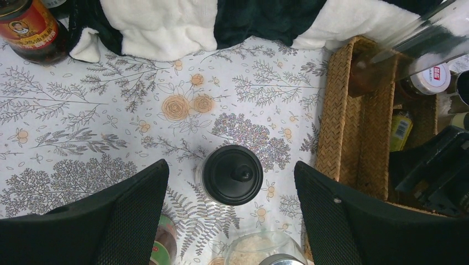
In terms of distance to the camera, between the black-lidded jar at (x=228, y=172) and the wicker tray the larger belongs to the wicker tray.
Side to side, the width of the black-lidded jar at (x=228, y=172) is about 6.4 centimetres.
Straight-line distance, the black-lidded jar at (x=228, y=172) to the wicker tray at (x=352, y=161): 25.9 centimetres.
